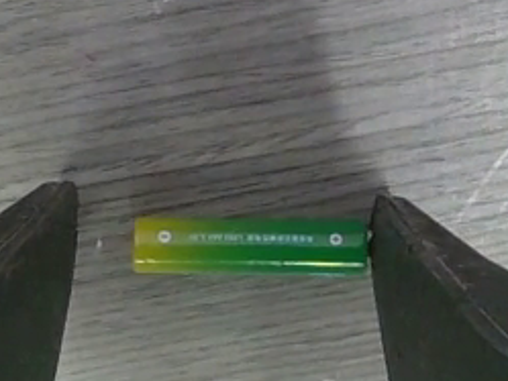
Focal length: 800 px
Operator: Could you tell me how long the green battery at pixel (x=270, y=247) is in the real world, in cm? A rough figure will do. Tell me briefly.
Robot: 4 centimeters or so.
